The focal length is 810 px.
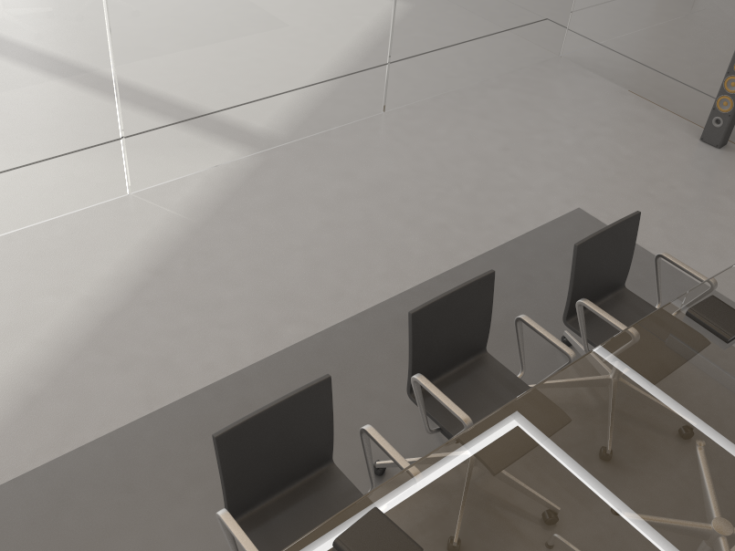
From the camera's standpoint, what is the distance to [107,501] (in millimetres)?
3034

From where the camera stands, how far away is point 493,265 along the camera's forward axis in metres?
4.34

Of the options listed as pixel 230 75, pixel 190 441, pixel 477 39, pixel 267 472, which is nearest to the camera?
pixel 267 472

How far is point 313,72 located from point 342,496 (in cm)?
305

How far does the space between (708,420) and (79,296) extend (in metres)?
2.82

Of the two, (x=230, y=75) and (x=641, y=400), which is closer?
(x=641, y=400)

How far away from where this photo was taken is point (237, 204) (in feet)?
15.1

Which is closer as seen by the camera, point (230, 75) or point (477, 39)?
point (230, 75)

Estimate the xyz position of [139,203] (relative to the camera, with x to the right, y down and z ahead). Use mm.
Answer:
(-1275, -400, 4518)

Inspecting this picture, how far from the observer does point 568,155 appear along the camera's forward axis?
17.5 feet

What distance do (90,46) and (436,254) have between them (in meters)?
2.04

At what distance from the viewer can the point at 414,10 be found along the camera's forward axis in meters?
5.22

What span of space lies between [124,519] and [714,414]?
2106 mm

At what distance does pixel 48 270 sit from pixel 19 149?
2.03ft

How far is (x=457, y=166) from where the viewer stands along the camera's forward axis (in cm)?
510

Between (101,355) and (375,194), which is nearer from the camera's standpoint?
(101,355)

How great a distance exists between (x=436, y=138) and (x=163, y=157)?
5.91 ft

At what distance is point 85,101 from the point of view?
4096mm

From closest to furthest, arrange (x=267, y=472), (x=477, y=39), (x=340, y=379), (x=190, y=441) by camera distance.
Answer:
(x=267, y=472), (x=190, y=441), (x=340, y=379), (x=477, y=39)

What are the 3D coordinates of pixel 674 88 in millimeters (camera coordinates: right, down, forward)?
(2208, -1344, 5845)

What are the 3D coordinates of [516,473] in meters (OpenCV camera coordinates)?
(0.44, 0.59, 2.40)

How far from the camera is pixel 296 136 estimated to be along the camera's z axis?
5163 mm

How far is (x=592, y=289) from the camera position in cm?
341
